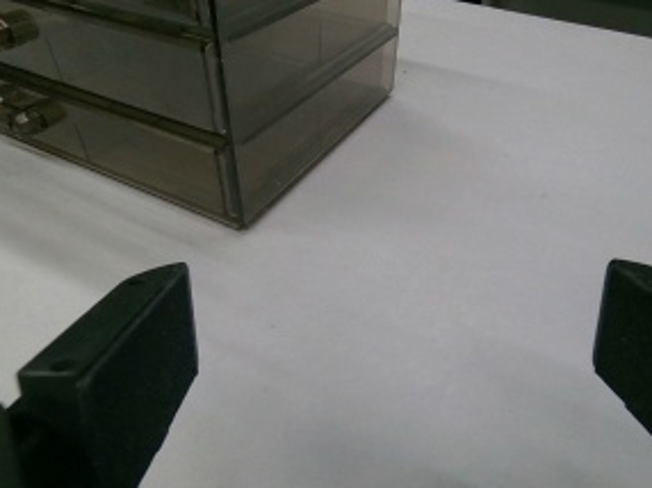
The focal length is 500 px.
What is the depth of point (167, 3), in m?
0.139
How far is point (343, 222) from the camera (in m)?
0.192
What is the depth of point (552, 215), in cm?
20.0
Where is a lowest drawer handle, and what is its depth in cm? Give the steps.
Position in the image: (21, 112)
Endpoints: (9, 130), (23, 91)
Apparent size = √((23 - 9)² + (130 - 91)²) = 41 px
Actual size ≈ 1.7 cm
Distance = focal length × actual size / apparent size = 500 × 1.7 / 41 = 20.7 cm
